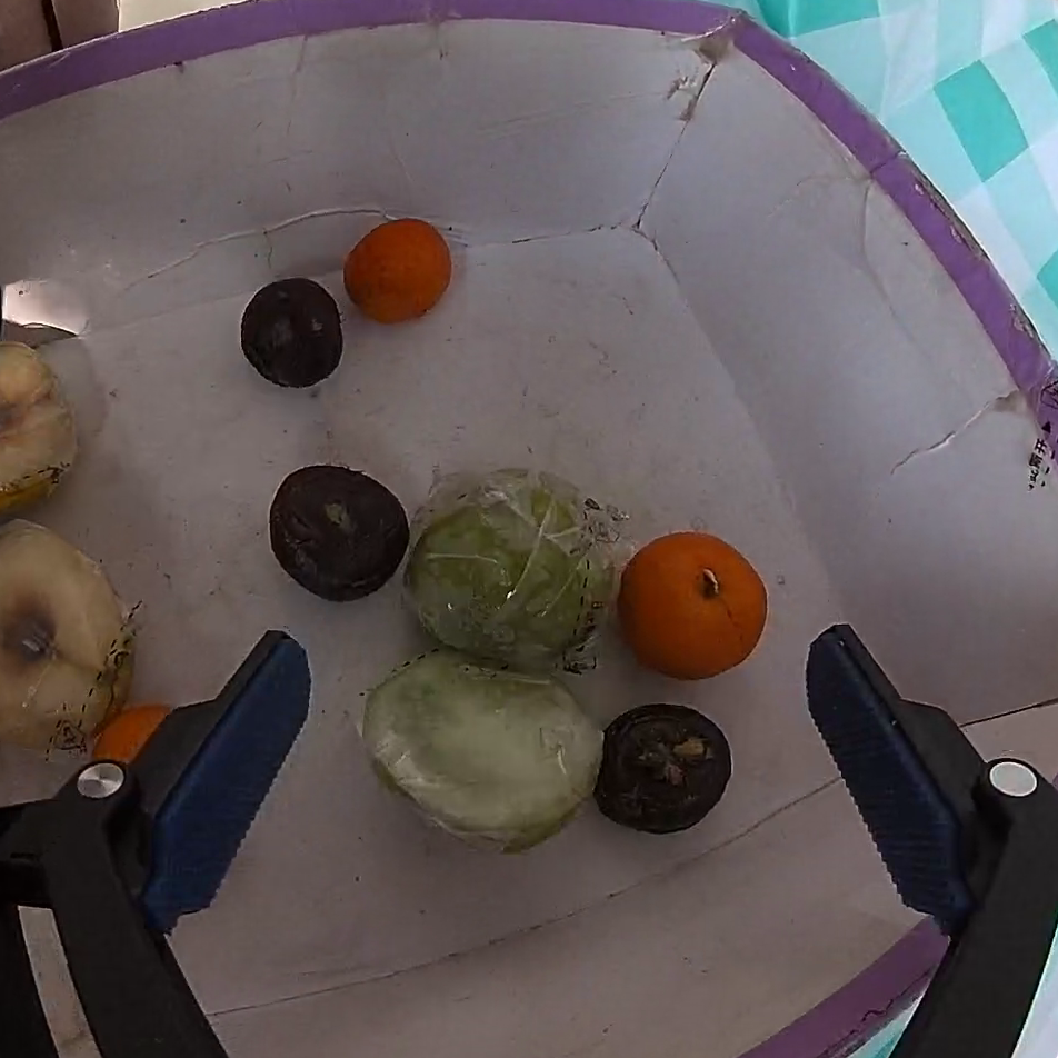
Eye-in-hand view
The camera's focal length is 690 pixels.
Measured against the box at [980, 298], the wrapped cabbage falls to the left in the image.
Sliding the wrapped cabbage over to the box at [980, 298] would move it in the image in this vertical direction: up.
